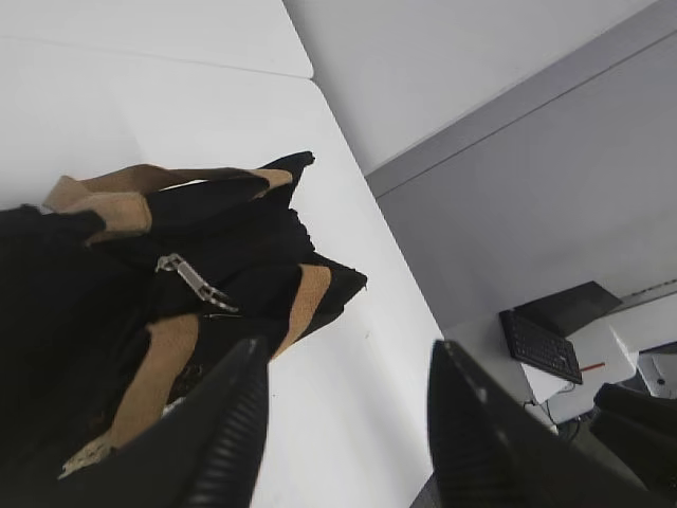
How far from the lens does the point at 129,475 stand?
0.067m

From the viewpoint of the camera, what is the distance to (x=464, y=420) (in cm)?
9.2

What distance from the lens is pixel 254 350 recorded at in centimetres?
10.8

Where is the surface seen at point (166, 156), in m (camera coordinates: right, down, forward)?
(-0.129, -0.061, 0.384)

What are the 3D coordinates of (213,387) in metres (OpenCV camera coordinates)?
(-0.023, 0.026, 0.092)

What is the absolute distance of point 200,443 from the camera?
75mm

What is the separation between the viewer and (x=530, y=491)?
0.065m

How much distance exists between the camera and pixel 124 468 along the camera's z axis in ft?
0.227

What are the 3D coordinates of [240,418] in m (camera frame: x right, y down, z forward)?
(-0.018, 0.032, 0.092)

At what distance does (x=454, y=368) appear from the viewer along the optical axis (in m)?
0.101

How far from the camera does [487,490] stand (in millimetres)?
80

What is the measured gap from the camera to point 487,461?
80 mm
